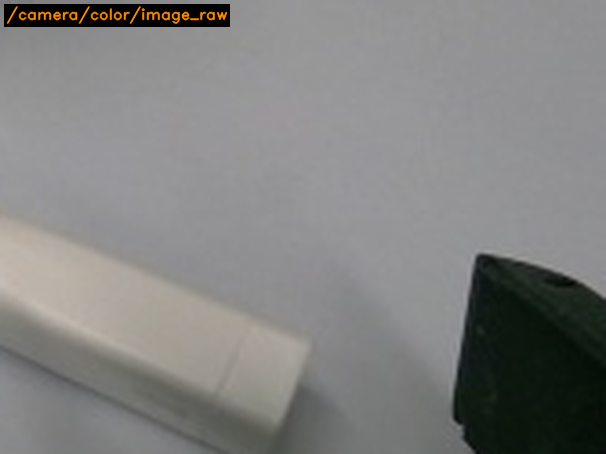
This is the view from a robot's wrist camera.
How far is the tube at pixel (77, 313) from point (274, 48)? 10.4cm.
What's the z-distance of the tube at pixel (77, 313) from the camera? 13.2cm.
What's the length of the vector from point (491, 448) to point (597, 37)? 16.6cm.
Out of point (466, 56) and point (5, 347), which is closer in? Point (5, 347).
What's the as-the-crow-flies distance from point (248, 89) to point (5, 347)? 9.2cm.
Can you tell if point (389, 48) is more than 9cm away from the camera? Yes.
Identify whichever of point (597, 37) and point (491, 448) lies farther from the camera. Point (597, 37).
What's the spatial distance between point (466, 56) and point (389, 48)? 2.0cm.
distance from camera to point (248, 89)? 20.0cm.
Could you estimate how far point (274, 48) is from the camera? 21.0cm.
